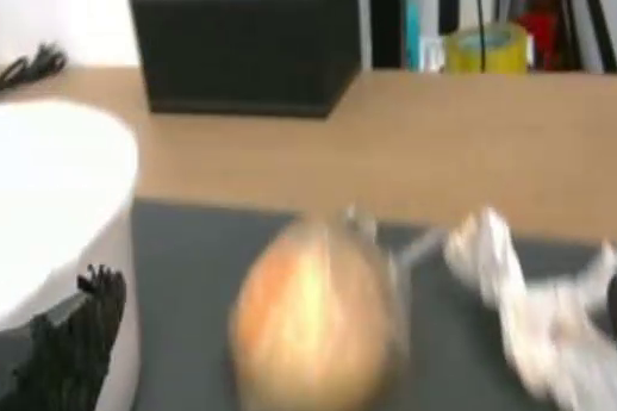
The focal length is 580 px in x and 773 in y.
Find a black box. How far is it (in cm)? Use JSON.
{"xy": [242, 35], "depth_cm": 54.0}
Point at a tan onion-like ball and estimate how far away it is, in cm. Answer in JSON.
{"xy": [313, 327], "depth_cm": 24.6}
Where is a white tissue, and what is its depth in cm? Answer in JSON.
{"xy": [567, 362], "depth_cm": 25.5}
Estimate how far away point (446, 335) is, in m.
0.302
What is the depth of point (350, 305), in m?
0.250
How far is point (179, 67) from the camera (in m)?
0.575
